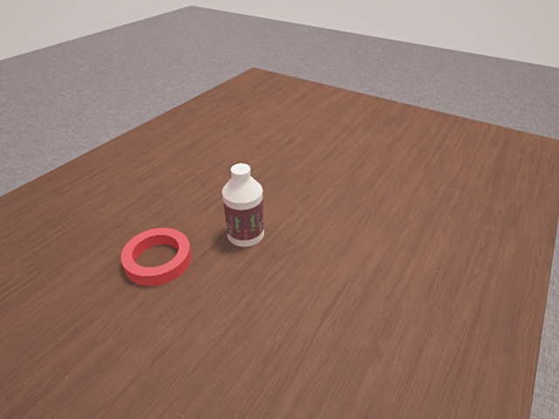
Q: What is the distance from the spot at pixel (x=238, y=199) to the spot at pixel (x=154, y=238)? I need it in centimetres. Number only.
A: 17.5
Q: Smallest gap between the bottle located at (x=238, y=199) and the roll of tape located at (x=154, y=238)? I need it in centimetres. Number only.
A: 7.0
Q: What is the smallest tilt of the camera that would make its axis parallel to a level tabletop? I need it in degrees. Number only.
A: 40
